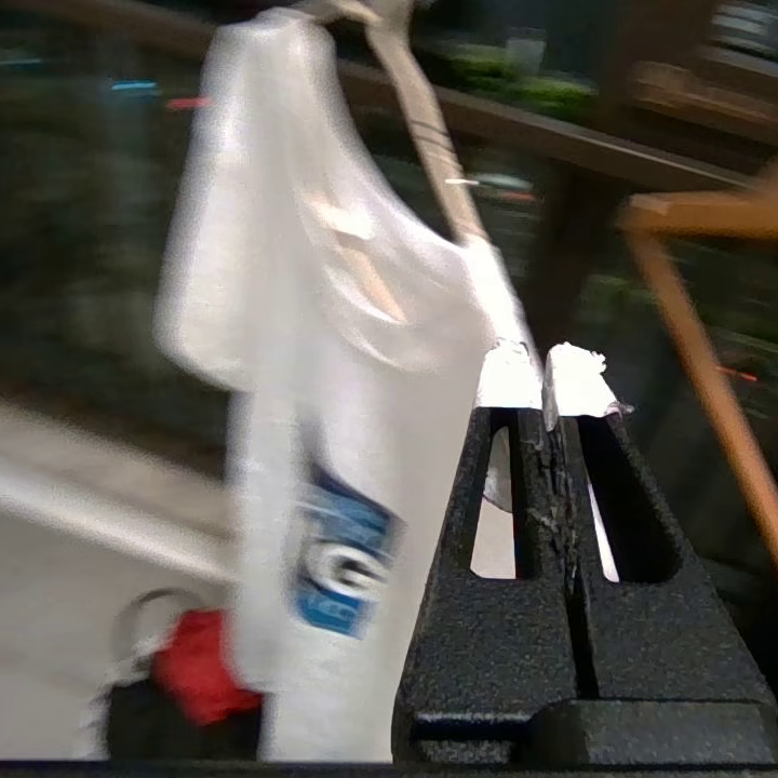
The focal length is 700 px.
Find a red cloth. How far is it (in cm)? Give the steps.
Position in the image: (190, 668)
Edge pixels: (178, 622), (222, 719)
Size in pixels = sqrt((222 - 178)^2 + (719 - 622)^2) = 107 px
Real size: about 15.1 cm
Distance = focal length * real size / size in pixels = 700 * 15.1 / 107 = 98.8 cm
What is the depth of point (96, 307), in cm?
123.6
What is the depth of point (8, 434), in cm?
145.6
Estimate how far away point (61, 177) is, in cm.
108.9
